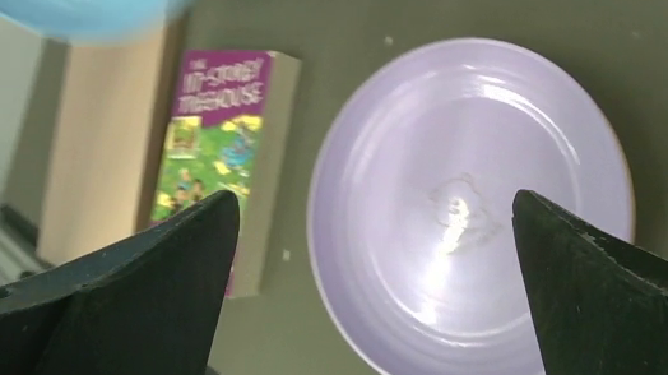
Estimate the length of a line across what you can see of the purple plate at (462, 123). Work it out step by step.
Actual size: about 19.6 cm
Opposite edges: (368, 362), (555, 65)
Size in pixels = sqrt((555 - 368)^2 + (362 - 65)^2) = 351 px
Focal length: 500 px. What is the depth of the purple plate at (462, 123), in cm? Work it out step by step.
Distance from the camera = focal length * actual size / size in pixels = 500 * 19.6 / 351 = 27.9 cm
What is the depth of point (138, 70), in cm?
51.4
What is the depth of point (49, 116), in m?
0.680
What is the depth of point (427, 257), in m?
0.308
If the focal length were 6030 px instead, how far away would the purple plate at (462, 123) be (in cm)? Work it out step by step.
Distance from the camera = focal length * actual size / size in pixels = 6030 * 19.6 / 351 = 336.7 cm
